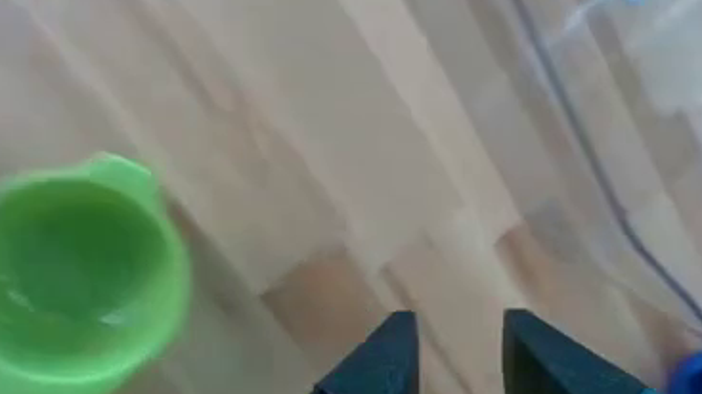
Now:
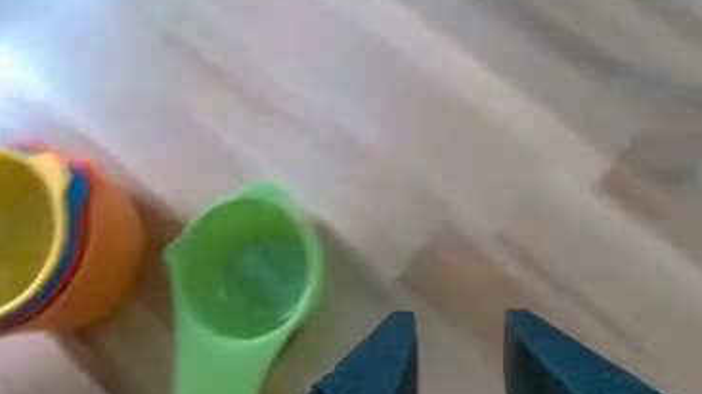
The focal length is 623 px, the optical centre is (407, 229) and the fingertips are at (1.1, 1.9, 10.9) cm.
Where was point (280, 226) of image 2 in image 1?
[126, 216]
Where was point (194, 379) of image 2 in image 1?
out of view
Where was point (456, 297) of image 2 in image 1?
[323, 327]
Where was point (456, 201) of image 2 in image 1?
[354, 220]
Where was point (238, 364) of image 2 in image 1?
out of view
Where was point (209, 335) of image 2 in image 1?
out of view
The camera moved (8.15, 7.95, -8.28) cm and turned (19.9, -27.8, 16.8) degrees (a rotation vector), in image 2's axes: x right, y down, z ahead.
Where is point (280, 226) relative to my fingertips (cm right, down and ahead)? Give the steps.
Same point in image 1: (126, 216)
Lens distortion: small
Corrected for the turn = (126, 216) rotated by (-19.9, 27.8, -16.8) degrees = (477, 470)
Disparity in y = 470 - 226 = 244 px
Pixels from centre = 470 - 229 = 241 px
Depth = (focal length * move down - pixels from centre * move ahead) / disparity = (623 * 7.95 - 241 * (-8.28)) / 244 = (4952.85 - (-1995.48)) / 244 = 6948.33 / 244 = 28.5 cm
Right of the camera = (x - centre x) * depth / focal length = (280 - 407) * 28.5 / 623 = -5.8 cm
Down from the camera = (y - centre y) * depth / focal length = (226 - 229) * 28.5 / 623 = -0.1 cm
From the fingertips = (right, down, depth) - fingertips = (-5.8, -0.1, 28.5) - (1.1, 1.9, 10.9) = (-6.9, -2.0, 17.6) cm
Between the fingers? no
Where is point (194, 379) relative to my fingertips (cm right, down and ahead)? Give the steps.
Same point in image 1: out of view, so can't triangulate
Depth by eye: about 26.6 cm
Right of the camera = (x - centre x) * depth / focal length = (194 - 407) * 26.6 / 623 = -9.1 cm
Down from the camera = (y - centre y) * depth / focal length = (379 - 229) * 26.6 / 623 = 6.4 cm
From the fingertips = (right, down, depth) - fingertips = (-9.1, 6.4, 26.6) - (1.1, 1.9, 10.9) = (-10.2, 4.5, 15.7) cm
Between the fingers? no
